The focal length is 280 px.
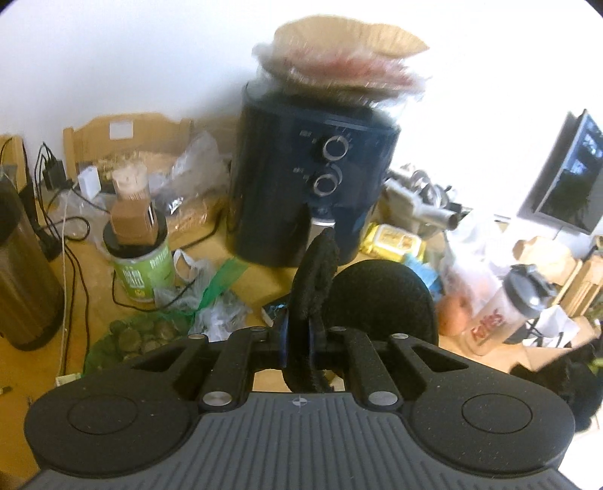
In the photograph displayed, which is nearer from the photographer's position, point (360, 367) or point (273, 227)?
point (360, 367)

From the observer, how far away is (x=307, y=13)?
0.472m

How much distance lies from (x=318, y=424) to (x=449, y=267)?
0.531m

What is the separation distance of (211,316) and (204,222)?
8.89 inches

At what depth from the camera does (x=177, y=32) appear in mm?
461

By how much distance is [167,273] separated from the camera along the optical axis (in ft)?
1.248

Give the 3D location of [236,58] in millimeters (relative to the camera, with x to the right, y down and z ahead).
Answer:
(-146, -447, 535)

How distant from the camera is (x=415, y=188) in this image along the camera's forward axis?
0.545 m

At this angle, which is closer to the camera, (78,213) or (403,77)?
(403,77)

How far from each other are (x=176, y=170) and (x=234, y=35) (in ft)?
1.132

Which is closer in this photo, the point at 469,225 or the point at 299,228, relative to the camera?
the point at 299,228

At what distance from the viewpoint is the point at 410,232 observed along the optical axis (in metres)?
0.567

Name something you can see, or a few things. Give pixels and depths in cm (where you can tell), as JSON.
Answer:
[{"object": "green can", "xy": [145, 270], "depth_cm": 33.9}, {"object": "earmuffs", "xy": [315, 279]}, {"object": "dark air fryer", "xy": [312, 181], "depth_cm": 35.6}]

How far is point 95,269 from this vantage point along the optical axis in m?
0.396

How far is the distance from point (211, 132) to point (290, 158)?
1.118 feet

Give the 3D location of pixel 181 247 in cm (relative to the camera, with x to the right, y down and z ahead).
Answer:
(-20.9, -0.4, 47.0)

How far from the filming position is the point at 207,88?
0.575m

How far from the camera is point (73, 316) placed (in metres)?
0.325
